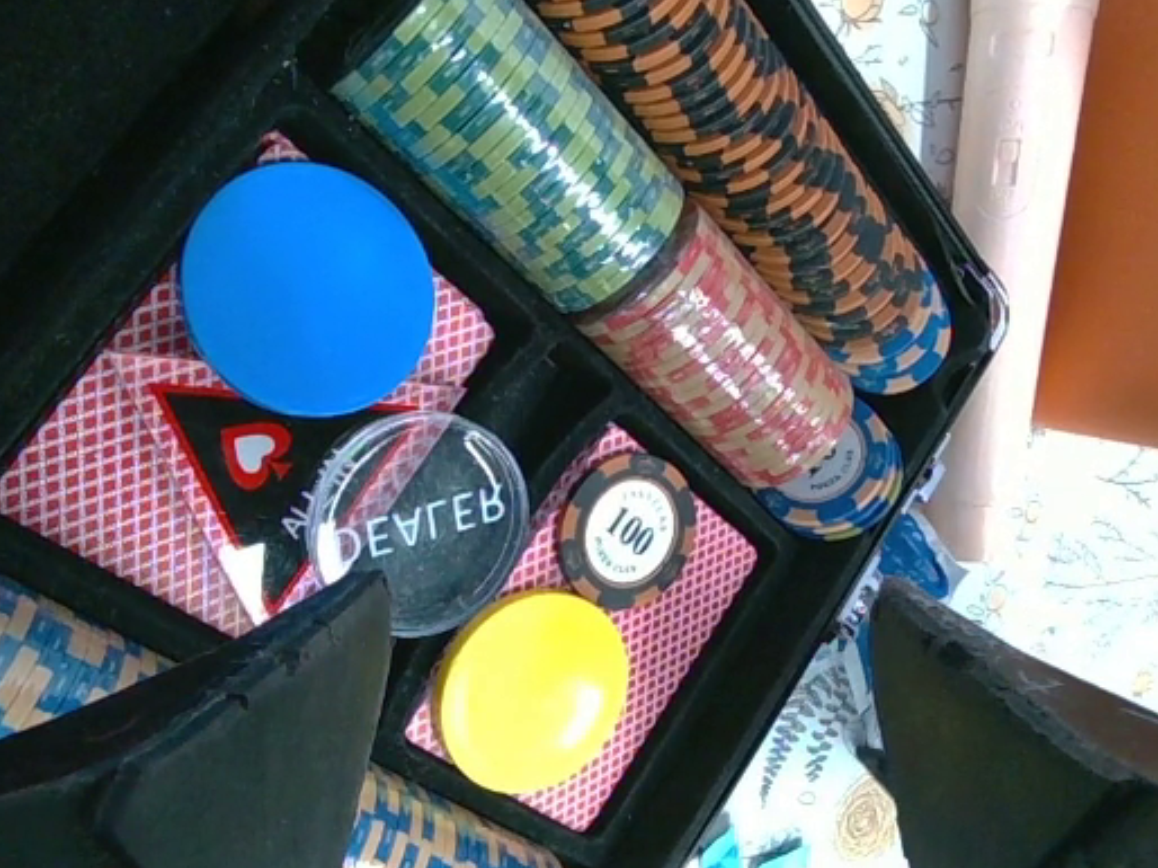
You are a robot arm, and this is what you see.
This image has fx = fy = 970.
**Question:** Which way, left or right, would the blue disc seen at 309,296 travel in the picture if someone kicked it straight away from the chip seen at 627,521?
**Answer:** left

**Question:** If this photo were rotated a quarter turn counterclockwise, would the chip seen at 627,521 end up above or below the blue disc?
**Answer:** above

